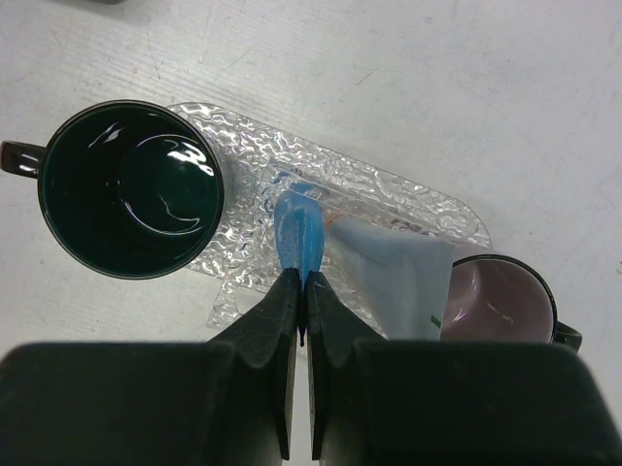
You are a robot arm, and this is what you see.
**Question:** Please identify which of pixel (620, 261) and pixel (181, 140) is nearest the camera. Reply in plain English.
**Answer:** The nearer one is pixel (181, 140).

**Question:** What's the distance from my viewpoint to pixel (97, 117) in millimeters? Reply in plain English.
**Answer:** Estimated at 184 mm.

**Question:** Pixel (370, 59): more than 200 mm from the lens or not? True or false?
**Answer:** True

